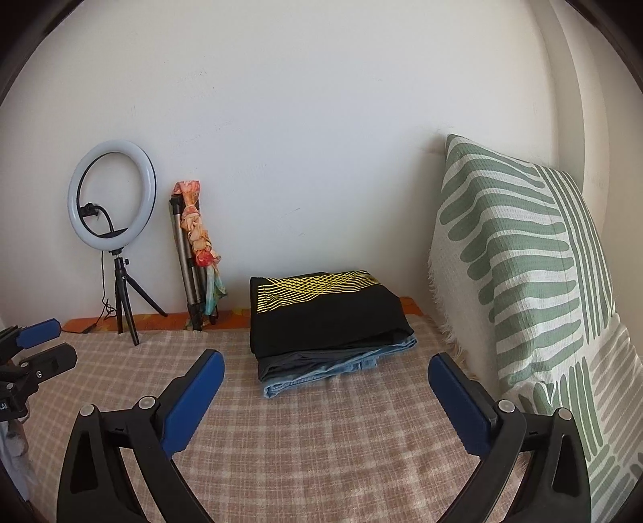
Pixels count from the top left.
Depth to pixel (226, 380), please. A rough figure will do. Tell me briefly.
About 39 cm.
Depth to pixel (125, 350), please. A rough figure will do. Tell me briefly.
About 42 cm.
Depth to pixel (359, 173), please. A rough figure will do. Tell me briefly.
About 48 cm.
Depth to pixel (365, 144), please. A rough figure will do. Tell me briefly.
About 45 cm.
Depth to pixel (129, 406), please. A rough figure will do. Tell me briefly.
About 30 cm.
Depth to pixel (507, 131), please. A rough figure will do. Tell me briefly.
About 44 cm.
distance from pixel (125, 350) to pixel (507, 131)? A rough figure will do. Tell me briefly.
It's about 111 cm.
